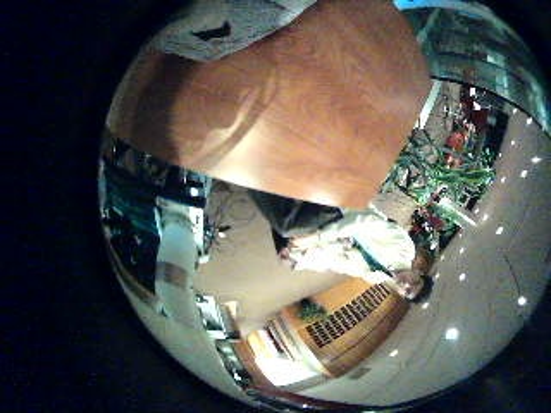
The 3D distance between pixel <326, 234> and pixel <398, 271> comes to 50 centimetres.
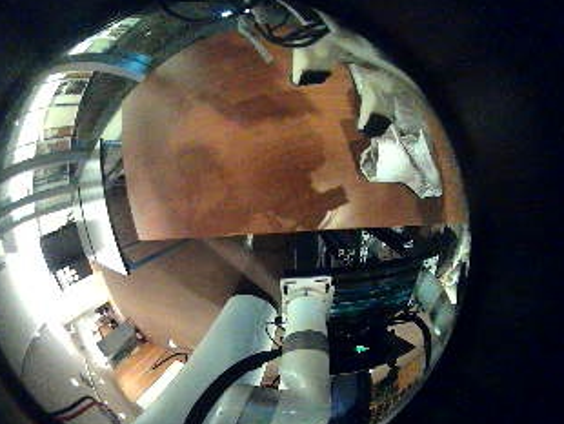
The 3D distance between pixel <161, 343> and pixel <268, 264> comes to 448 centimetres.
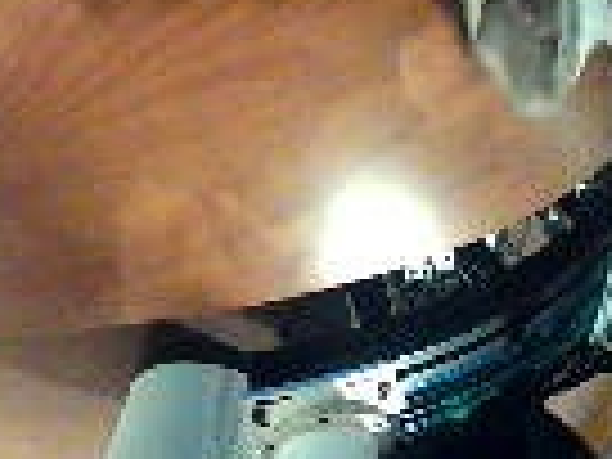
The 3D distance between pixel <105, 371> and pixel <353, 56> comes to 144 centimetres.
